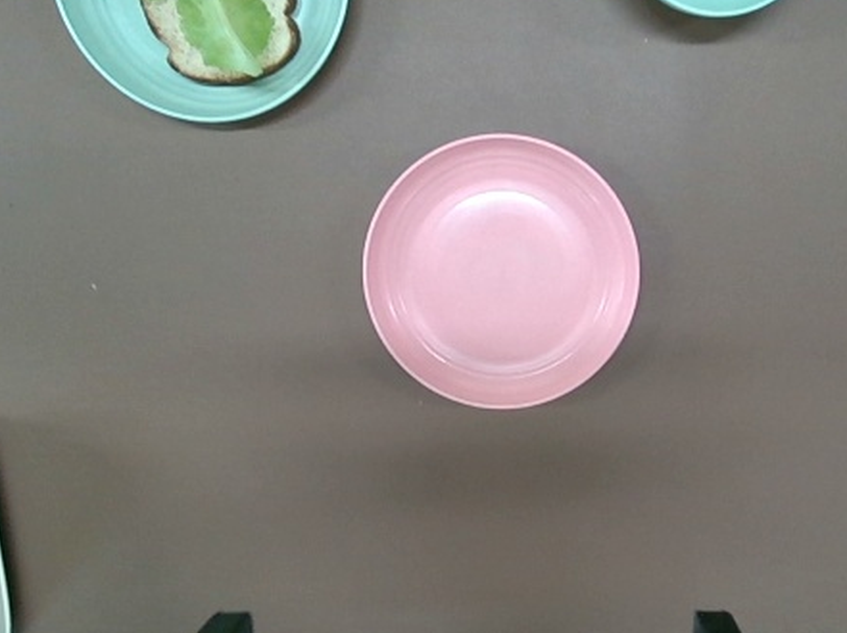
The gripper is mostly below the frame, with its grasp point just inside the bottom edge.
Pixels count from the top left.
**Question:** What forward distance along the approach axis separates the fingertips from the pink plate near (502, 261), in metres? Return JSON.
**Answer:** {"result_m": 0.400}

